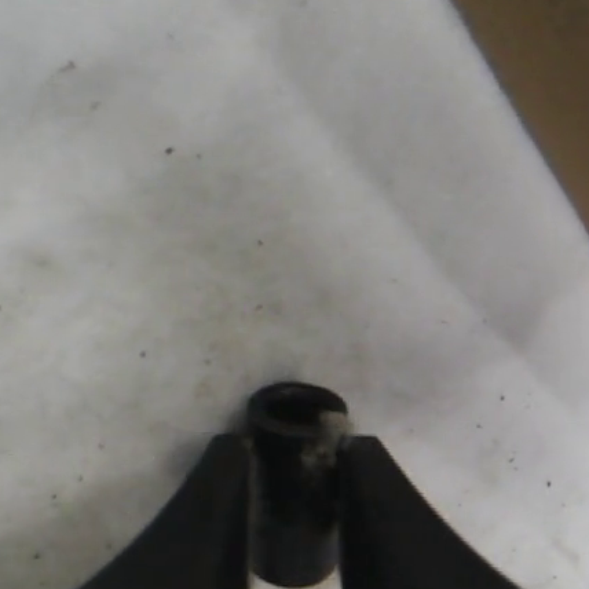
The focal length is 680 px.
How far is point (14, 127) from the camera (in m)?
0.091
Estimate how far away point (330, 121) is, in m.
0.110
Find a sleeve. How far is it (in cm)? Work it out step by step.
Pixel: (296, 507)
Endpoints: (297, 381), (297, 586)
Apparent size = 586 - 381 = 205 px
True size ~ 3.5 cm
Distance = focal length * true size / apparent size = 680 * 3.5 / 205 = 11.6 cm
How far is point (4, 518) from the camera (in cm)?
11.2
